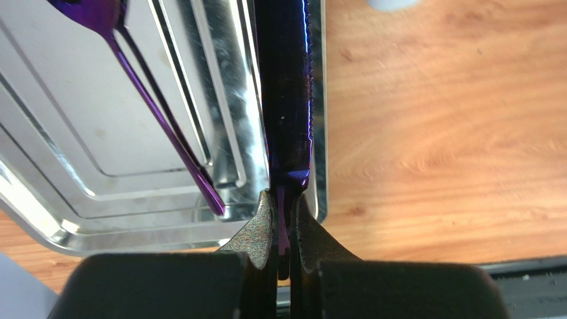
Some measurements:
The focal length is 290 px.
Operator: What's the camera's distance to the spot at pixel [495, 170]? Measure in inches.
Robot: 9.2 in.
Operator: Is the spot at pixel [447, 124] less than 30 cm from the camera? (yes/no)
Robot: Yes.
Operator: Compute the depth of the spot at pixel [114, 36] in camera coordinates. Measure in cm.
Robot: 15.6 cm.
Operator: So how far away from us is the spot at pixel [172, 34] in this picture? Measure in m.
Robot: 0.160 m.
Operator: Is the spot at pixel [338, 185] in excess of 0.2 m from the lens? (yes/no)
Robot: Yes.
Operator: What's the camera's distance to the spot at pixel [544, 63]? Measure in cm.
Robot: 17.9 cm.
